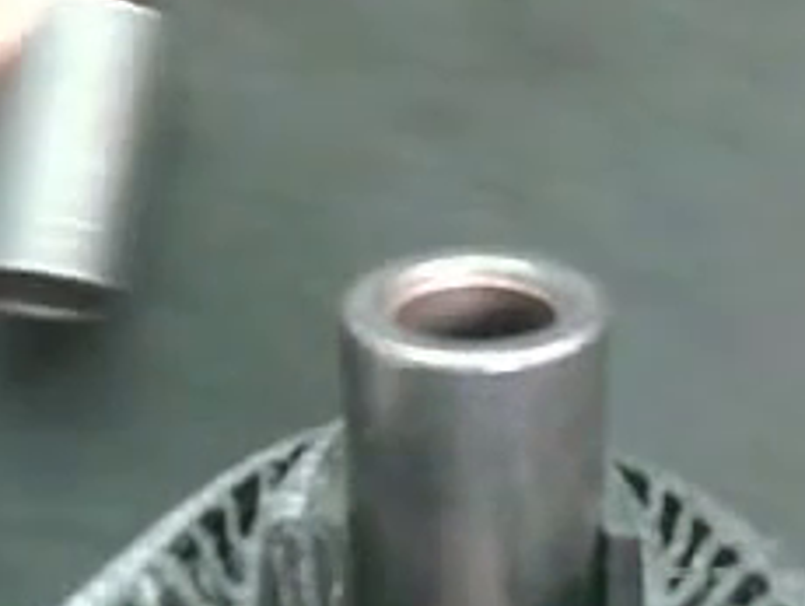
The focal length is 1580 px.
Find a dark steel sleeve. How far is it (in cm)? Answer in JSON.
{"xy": [474, 383], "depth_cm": 10.4}
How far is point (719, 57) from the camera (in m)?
0.20
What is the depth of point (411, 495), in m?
0.11
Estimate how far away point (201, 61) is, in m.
0.21
